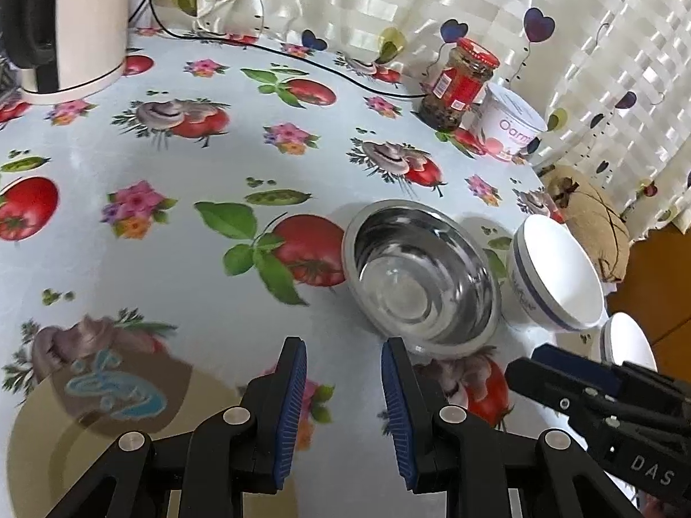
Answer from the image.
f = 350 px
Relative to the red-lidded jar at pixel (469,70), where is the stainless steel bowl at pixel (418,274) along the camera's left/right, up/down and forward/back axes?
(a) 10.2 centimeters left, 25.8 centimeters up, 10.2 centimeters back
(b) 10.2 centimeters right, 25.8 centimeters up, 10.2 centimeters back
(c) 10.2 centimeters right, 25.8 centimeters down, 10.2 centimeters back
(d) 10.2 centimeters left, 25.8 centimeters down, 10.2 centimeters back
d
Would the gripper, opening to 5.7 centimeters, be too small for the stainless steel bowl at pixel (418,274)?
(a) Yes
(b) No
a
